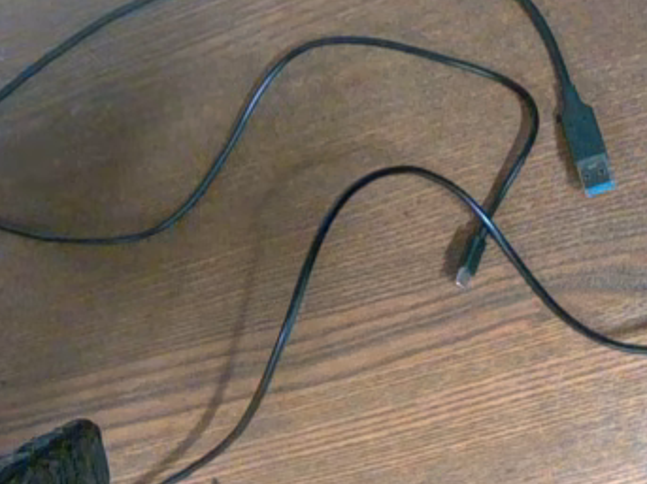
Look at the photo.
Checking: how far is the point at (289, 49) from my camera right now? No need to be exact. 31 cm
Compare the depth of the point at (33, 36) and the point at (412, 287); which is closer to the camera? The point at (412, 287)
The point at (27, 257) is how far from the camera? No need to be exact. 33 cm
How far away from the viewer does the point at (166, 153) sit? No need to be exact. 31 cm
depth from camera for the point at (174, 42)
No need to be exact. 33 cm
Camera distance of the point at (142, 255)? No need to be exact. 31 cm
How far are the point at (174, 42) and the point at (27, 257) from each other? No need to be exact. 13 cm
